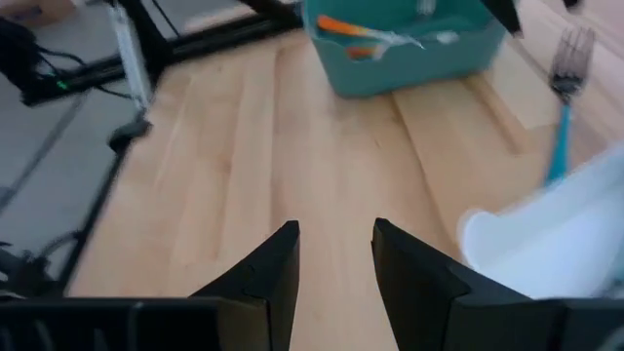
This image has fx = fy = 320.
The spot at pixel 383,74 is 2.8 cm above the tabletop.
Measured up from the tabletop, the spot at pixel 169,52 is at 1.9 cm.
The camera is 22.1 cm above the tabletop.
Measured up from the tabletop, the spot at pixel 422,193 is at 0.0 cm.
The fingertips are 12.6 cm off the tabletop.
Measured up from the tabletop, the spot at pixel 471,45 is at 3.6 cm.
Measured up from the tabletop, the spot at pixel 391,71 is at 2.8 cm.
